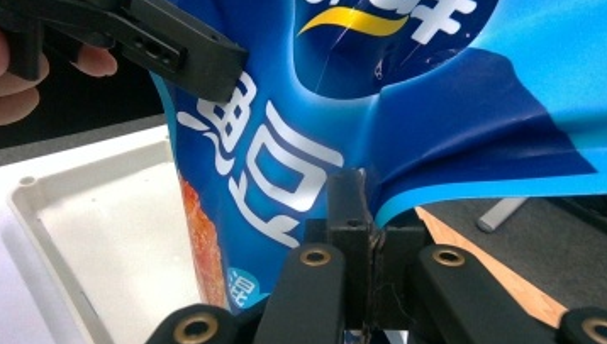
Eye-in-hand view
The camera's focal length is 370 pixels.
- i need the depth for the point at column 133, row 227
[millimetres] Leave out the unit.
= 417
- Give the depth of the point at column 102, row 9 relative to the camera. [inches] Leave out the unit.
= 4.8
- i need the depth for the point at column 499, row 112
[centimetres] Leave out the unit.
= 7.6
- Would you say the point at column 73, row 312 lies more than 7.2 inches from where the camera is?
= yes
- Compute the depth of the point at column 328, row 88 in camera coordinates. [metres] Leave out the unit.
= 0.115
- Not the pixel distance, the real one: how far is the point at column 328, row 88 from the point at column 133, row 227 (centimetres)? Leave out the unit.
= 37.1
